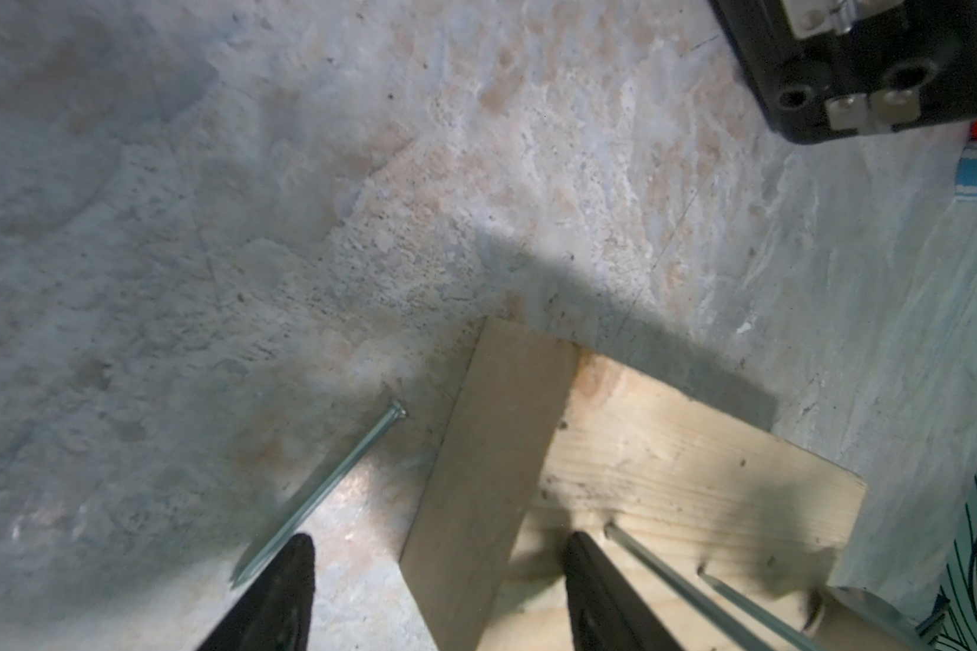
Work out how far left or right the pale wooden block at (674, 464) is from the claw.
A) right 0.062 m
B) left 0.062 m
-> A) right 0.062 m
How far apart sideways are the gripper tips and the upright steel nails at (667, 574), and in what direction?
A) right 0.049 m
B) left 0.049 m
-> A) right 0.049 m
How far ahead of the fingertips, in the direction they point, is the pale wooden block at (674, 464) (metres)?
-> 0.014 m
